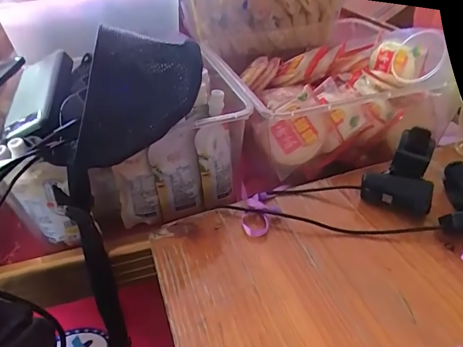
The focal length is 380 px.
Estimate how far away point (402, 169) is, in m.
0.397
